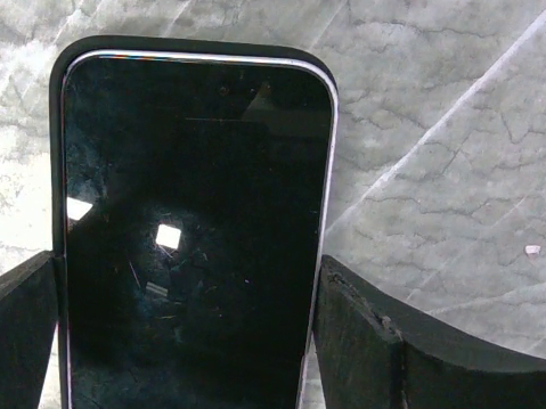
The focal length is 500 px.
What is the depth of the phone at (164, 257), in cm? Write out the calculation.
Real span ≈ 7.6 cm
Opposite edges: (49, 256), (320, 259)
Span in the image = √((320 - 49)² + (259 - 256)²) = 271 px
Distance from the camera = focal length · real span / span in the image = 500 · 7.6 / 271 = 14.0 cm
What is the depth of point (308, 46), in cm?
13.5
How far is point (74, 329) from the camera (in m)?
0.145
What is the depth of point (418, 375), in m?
0.073
